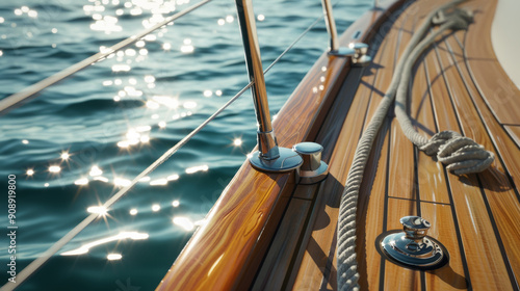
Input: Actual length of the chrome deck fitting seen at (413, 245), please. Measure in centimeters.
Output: 10.4
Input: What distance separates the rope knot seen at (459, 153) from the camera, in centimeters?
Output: 121.6
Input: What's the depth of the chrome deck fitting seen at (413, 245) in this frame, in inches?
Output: 40.3
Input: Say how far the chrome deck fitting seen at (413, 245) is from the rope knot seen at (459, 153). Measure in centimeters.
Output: 26.3
